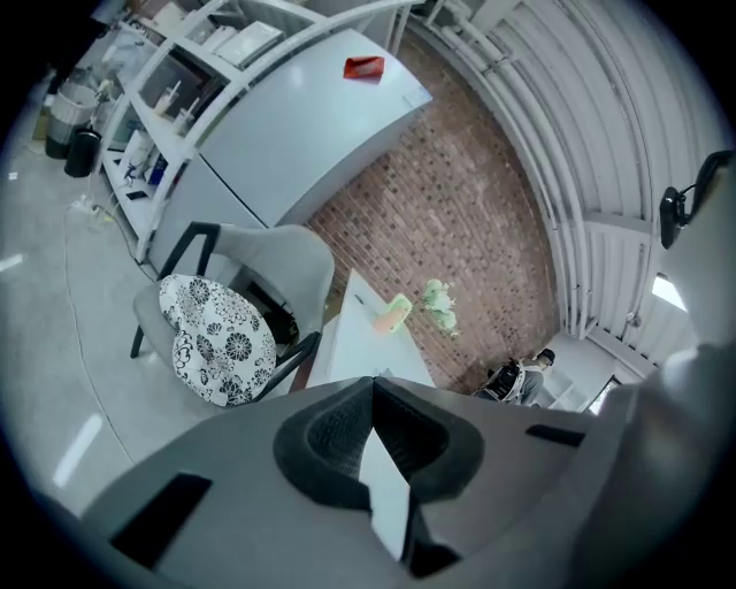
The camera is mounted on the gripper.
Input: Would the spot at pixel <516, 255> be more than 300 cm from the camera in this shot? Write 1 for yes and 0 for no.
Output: 0
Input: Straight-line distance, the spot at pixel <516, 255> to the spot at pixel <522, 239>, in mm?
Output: about 175 mm
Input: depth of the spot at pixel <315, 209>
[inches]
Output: about 40.7 in
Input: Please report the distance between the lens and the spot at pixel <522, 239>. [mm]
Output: about 1372 mm
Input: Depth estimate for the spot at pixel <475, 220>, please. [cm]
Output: about 126.9 cm
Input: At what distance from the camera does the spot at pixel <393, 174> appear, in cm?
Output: about 109.4 cm
